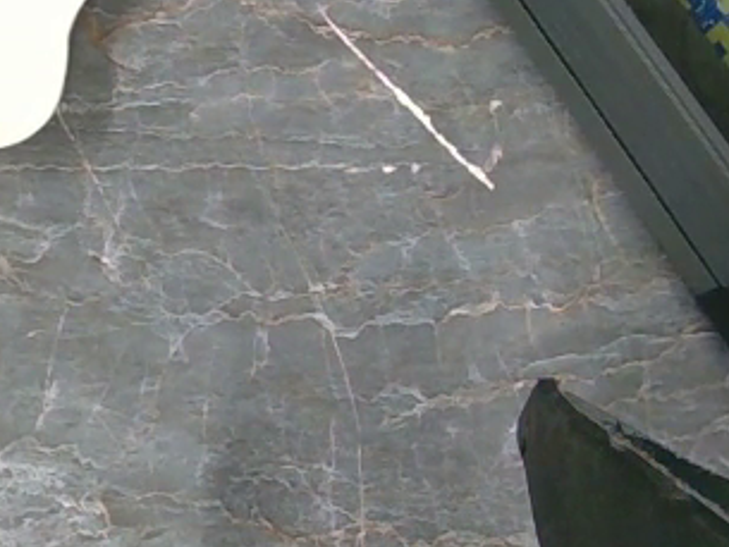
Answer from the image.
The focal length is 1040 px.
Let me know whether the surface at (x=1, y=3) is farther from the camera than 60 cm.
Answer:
No
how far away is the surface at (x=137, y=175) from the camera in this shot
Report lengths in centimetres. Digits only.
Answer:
26.9
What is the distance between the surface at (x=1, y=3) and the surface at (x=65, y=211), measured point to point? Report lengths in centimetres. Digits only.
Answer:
5.8
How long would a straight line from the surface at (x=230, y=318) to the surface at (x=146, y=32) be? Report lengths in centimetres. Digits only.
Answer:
8.4
